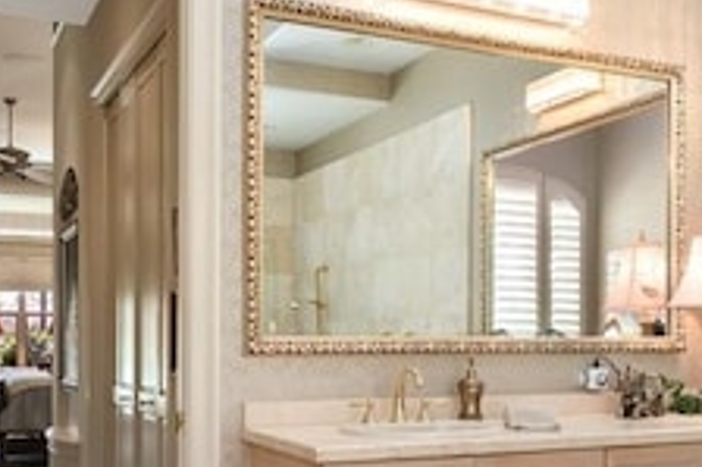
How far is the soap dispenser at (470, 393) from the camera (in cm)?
289.8
